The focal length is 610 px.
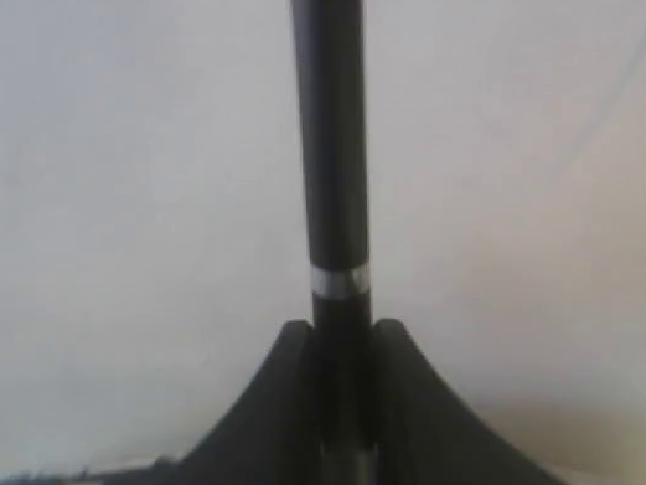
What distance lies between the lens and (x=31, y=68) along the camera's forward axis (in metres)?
0.133

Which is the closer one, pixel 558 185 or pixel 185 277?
pixel 558 185

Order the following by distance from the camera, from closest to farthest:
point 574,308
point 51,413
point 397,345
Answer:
point 397,345 → point 574,308 → point 51,413

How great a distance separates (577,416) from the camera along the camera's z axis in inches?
6.91

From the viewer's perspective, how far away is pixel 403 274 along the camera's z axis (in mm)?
155

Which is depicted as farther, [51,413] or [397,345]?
[51,413]

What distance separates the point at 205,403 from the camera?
0.625 ft

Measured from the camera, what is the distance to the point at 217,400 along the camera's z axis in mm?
189

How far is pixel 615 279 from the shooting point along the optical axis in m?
0.148

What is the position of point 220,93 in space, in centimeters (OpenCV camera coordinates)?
(-2.2, -3.2, 13.2)

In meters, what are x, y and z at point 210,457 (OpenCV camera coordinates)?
(-0.014, 0.026, 0.077)

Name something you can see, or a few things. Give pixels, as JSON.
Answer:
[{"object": "handle", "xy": [327, 123]}]

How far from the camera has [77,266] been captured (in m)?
0.164

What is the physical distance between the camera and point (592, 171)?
5.25 inches

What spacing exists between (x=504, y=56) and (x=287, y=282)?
0.077m

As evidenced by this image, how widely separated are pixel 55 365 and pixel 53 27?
0.104 metres

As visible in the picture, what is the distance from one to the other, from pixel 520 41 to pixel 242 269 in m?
0.086
